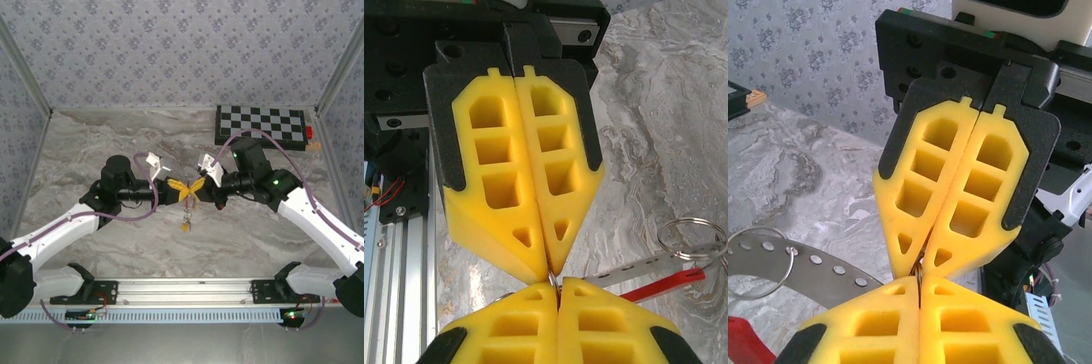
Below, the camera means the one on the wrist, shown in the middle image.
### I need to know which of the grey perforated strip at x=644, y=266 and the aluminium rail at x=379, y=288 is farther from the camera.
Farther: the aluminium rail

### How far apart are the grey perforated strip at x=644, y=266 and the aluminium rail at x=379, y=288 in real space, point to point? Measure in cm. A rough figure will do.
I'd say 33 cm.

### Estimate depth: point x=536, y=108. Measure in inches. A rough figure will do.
The depth is 4 in.

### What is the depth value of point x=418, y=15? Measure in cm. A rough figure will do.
Roughly 9 cm from the viewpoint.

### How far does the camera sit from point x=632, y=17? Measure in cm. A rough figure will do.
60 cm or so.

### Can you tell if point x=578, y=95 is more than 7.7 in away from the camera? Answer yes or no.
No.

